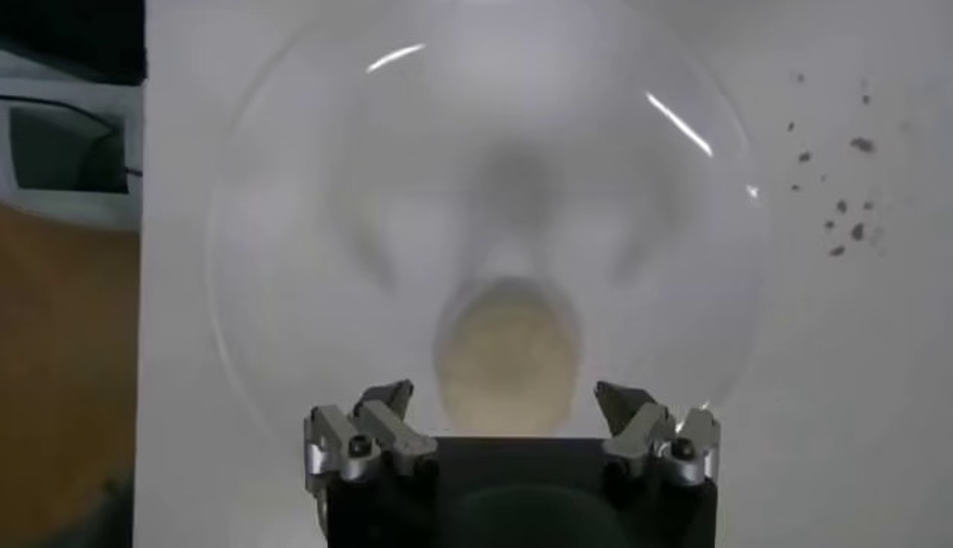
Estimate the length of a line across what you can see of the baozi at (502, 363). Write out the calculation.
Real span ≈ 8.3 cm
Edges: (438, 363), (577, 363)
Span in pixels = 577 − 438 = 139 px
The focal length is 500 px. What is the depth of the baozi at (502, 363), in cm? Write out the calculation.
Depth = focal length × real span / span in pixels = 500 × 8.3 / 139 = 29.9 cm
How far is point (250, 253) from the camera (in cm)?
27.0
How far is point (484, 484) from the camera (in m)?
0.143
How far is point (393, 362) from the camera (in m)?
0.291
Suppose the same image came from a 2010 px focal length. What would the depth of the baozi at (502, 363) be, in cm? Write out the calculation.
Depth = focal length × real span / span in pixels = 2010 × 8.3 / 139 = 120.0 cm
